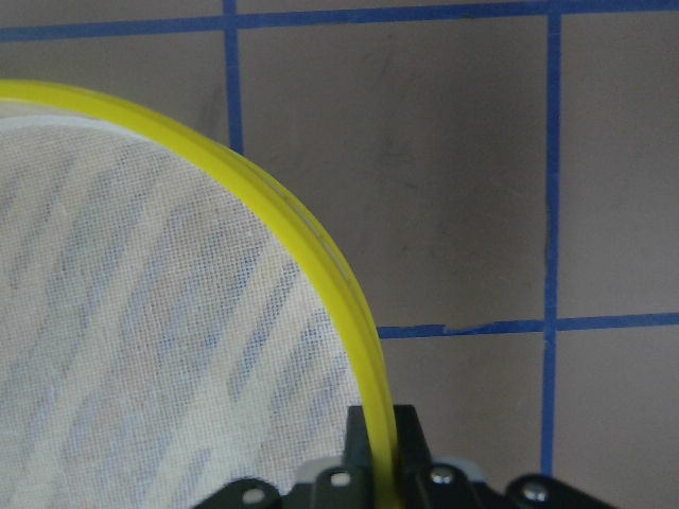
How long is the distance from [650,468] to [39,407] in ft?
1.437

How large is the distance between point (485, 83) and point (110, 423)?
320 millimetres

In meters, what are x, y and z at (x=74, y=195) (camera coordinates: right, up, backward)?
(-0.087, 0.018, -0.156)

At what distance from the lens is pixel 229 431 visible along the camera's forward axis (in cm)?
15.9

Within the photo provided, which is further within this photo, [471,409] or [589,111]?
[471,409]

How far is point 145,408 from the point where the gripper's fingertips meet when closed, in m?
0.078

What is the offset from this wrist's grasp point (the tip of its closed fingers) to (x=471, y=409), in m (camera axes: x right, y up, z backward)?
(0.089, -0.066, -0.228)

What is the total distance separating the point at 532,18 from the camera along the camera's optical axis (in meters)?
0.351

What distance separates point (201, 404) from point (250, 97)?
25.6 cm

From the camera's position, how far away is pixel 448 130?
1.184ft

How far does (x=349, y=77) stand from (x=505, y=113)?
0.385 feet

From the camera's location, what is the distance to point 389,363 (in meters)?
0.382

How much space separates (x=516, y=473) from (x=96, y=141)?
389 mm

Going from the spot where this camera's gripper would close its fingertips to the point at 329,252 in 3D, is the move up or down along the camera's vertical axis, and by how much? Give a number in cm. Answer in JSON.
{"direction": "up", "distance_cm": 6.0}

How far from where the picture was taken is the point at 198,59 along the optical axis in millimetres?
354

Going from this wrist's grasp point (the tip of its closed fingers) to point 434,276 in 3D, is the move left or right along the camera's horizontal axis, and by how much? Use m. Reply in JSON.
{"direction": "right", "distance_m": 0.057}

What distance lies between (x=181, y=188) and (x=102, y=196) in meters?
0.027

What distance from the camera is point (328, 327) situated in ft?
0.490

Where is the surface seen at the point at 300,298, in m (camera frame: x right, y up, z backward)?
(-0.014, -0.015, -0.151)

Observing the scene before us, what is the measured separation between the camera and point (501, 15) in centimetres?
35.1

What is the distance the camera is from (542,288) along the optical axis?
0.376 metres

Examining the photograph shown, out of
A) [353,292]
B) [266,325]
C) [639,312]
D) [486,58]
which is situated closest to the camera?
[353,292]

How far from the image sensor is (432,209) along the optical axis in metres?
0.368

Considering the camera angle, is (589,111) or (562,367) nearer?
(589,111)

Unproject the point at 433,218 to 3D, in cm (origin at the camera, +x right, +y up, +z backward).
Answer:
(6.6, 2.4, -36.9)

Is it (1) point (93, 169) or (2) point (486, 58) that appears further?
(2) point (486, 58)

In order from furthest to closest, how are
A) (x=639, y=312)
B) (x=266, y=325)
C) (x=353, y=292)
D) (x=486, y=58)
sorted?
(x=639, y=312)
(x=486, y=58)
(x=266, y=325)
(x=353, y=292)
